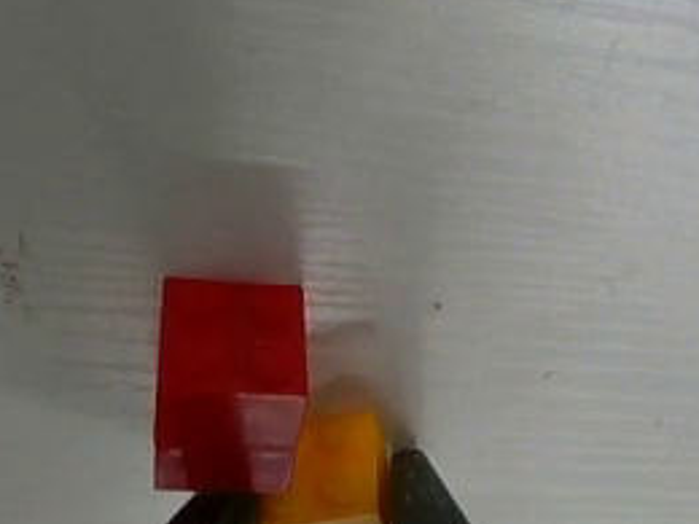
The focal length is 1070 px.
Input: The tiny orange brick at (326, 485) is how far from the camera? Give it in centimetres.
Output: About 13.4 centimetres
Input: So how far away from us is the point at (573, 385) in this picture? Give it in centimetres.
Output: About 14.0 centimetres
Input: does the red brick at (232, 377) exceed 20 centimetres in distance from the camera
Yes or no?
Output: No
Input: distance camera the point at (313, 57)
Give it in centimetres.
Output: About 10.0 centimetres
